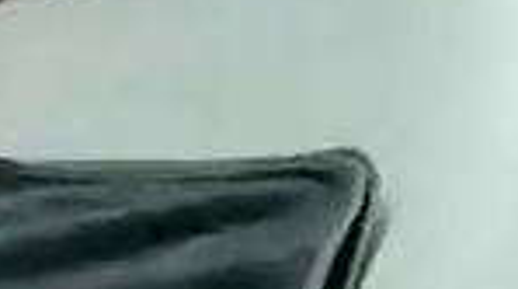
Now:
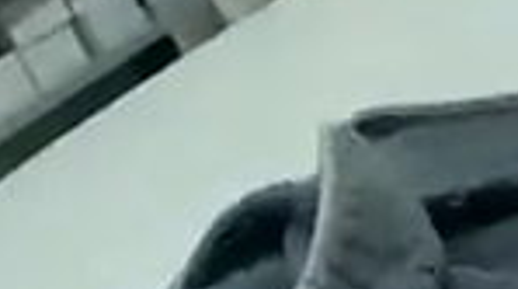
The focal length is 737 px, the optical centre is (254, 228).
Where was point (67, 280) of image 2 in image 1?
out of view
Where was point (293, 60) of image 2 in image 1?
out of view
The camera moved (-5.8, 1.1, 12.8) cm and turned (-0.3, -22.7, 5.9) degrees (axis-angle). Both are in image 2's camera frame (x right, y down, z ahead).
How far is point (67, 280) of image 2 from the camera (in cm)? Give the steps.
Same point in image 1: out of view, so can't triangulate
Depth by eye ~ 52.2 cm
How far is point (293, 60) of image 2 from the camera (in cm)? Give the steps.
Same point in image 1: out of view, so can't triangulate
Depth by eye ~ 80.4 cm
